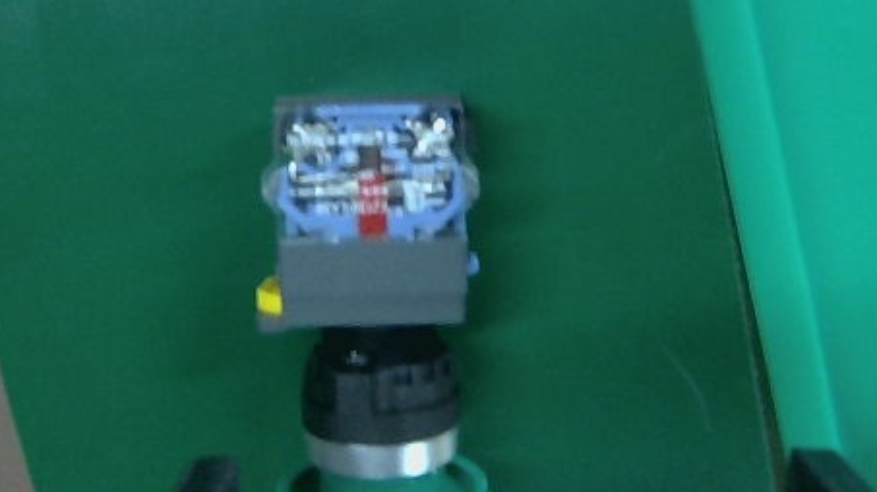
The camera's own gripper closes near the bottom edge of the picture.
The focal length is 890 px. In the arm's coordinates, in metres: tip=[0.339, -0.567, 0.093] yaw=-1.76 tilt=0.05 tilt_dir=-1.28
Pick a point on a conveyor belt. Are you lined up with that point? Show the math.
Conveyor belt: at (109, 74)
Where the gripper would land: (497, 431)
Offset right in the picture ≈ -0.072 m
Offset up in the picture ≈ 0.074 m
Picture right, in the arm's axes = (cos(yaw), sin(yaw)) = (cos(-1.76), sin(-1.76)) = (-0.188, -0.982)
Picture up, in the arm's axes = (-sin(yaw), cos(yaw)) = (0.982, -0.188)
Move = offset right · picture right + offset up · picture up = -0.072 · (-0.188, -0.982) + 0.074 · (0.982, -0.188) = (0.086, 0.057) m
New position = tip + move = (0.339, -0.567) + (0.086, 0.057) = (0.425, -0.510) m
Distance to move = √(0.086² + 0.057²) = 0.103 m
Lined up (within 0.02 m)? 0.103 ≥ 0.02, so no
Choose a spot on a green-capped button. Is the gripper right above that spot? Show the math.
Green-capped button: at (370, 245)
Where the gripper would land: (497, 431)
Offset right in the picture ≈ -0.023 m
Offset up in the picture ≈ 0.042 m
Picture right, in the arm's axes = (cos(yaw), sin(yaw)) = (cos(-1.76), sin(-1.76)) = (-0.188, -0.982)
Picture up, in the arm's axes = (-sin(yaw), cos(yaw)) = (0.982, -0.188)
Move = offset right · picture right + offset up · picture up = -0.023 · (-0.188, -0.982) + 0.042 · (0.982, -0.188) = (0.046, 0.015) m
New position = tip + move = (0.339, -0.567) + (0.046, 0.015) = (0.385, -0.552) m
Distance to move = √(0.046² + 0.015²) = 0.048 m
Lined up (within 0.02 m)? 0.048 ≥ 0.02, so no
